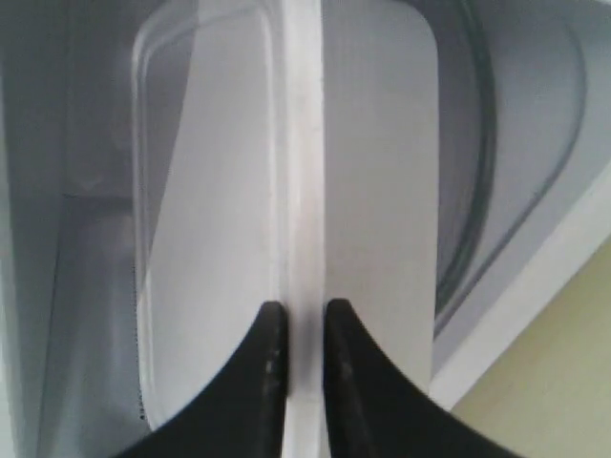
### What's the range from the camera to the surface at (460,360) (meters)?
about 0.226 meters

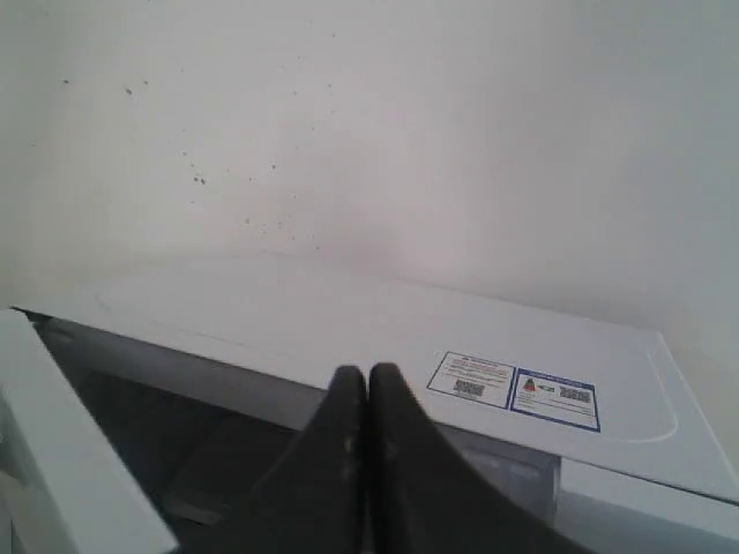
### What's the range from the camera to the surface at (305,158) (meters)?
about 0.607 meters

